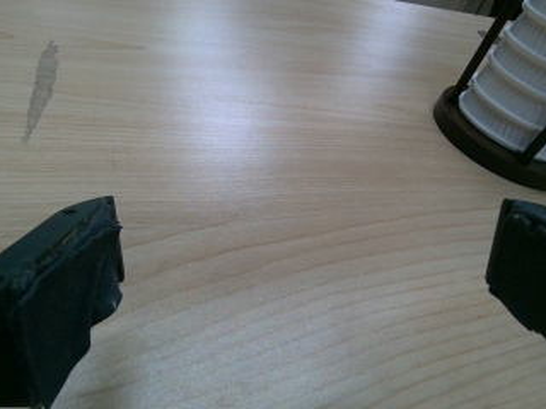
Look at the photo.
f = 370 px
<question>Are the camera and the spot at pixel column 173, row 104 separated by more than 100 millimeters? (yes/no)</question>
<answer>Yes</answer>
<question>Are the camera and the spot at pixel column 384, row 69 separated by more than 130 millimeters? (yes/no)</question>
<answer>Yes</answer>
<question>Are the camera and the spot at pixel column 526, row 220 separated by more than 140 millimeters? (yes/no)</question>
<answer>No</answer>
